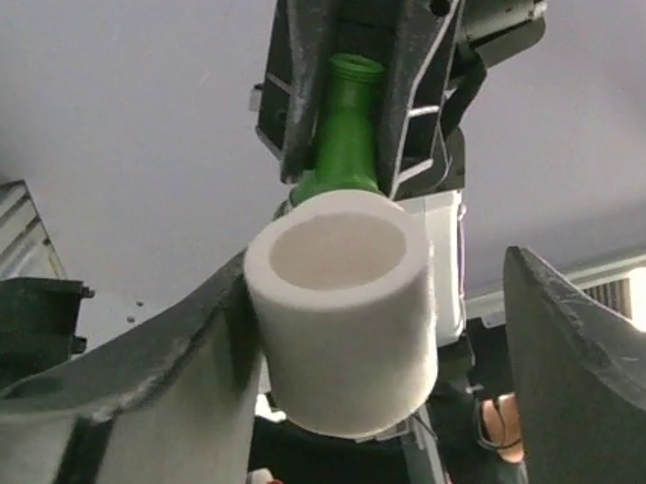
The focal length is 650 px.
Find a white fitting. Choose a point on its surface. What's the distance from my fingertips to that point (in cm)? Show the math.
Where the fingertips would meet: pixel (390, 257), depth ≈ 14.9 cm
White fitting: pixel (341, 254), depth ≈ 13.0 cm
Ahead = object depth - fingertip depth = 13.0 - 14.9 = -1.9 cm
Right of the fingertips ≈ -0.9 cm
Down from the fingertips ≈ -0.3 cm
Distance = √(ahead² + right² + down²) = √((-1.9)² + (-0.9)² + (-0.3)²) = 2.1 cm
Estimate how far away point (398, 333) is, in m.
0.120
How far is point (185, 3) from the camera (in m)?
0.713
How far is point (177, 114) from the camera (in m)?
0.755
